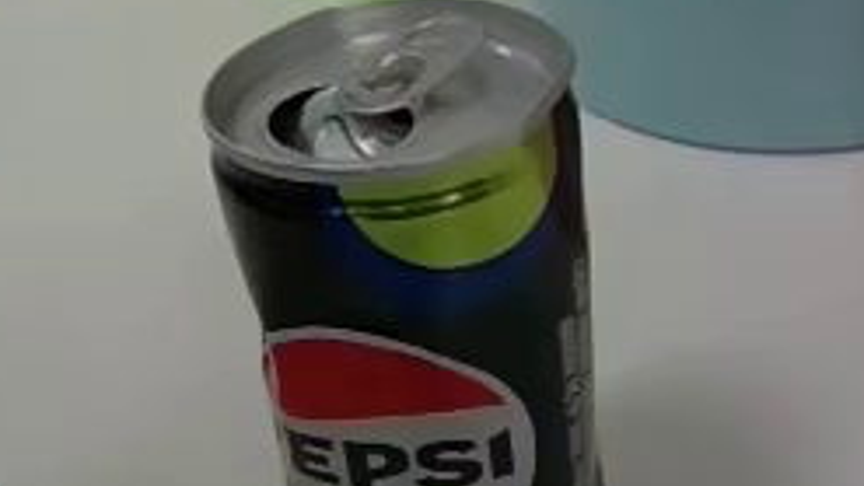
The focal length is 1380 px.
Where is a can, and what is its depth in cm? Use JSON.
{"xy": [407, 239], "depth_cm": 17.4}
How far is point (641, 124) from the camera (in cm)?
37.4
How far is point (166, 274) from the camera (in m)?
0.340
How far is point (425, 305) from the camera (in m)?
0.179
